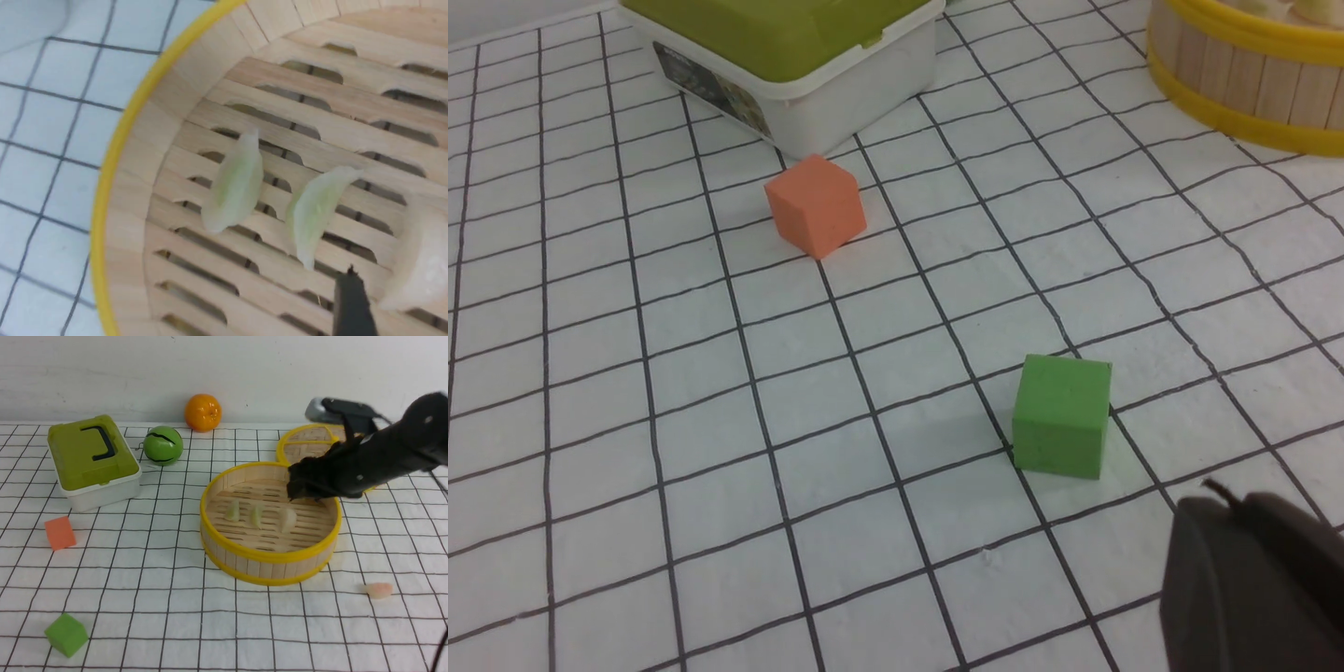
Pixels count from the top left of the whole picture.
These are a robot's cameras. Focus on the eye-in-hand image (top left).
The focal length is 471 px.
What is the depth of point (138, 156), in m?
0.235
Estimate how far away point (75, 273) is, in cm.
28.4
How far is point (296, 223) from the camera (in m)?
0.217
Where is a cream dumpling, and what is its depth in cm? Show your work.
Pixel: (426, 261)
Edges: (412, 308), (441, 212)
Apparent size = sqrt((441 - 412)**2 + (308 - 212)**2) = 100 px
True size ~ 4.3 cm
Depth = focal length * true size / apparent size = 471 * 4.3 / 100 = 20.3 cm
